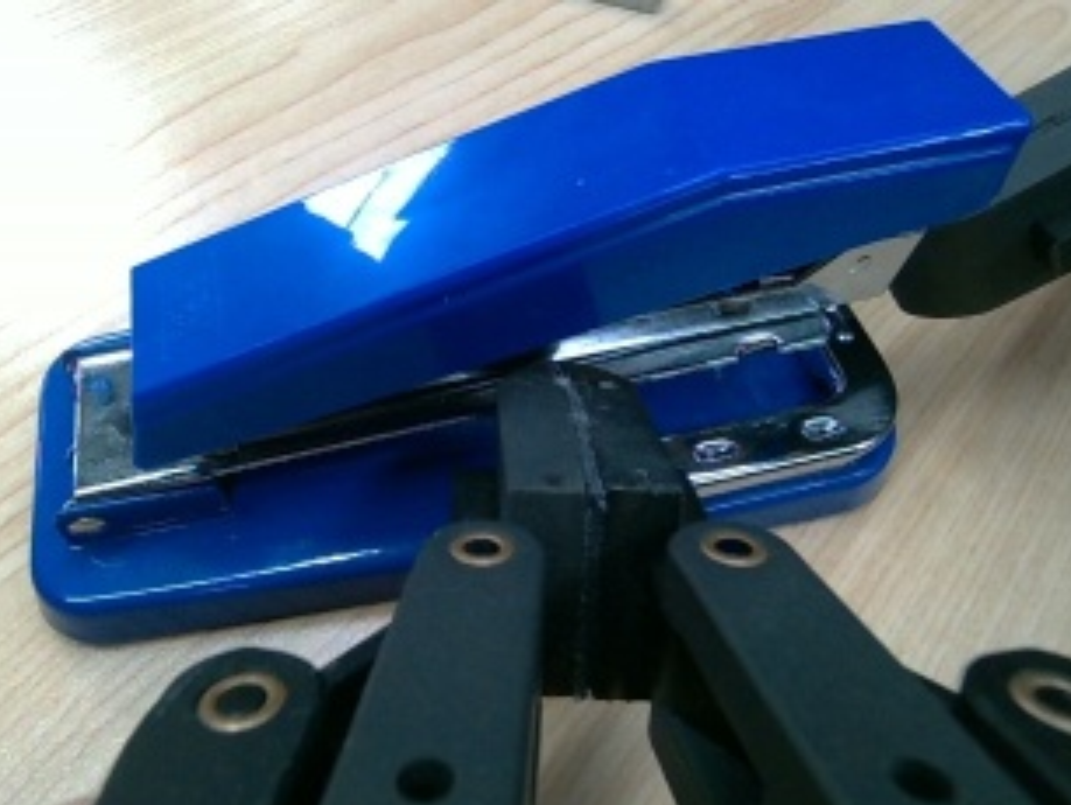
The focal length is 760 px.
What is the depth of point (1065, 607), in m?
0.118
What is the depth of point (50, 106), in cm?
17.3
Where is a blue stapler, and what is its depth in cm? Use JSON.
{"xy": [610, 236], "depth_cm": 8.3}
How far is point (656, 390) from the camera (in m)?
0.114
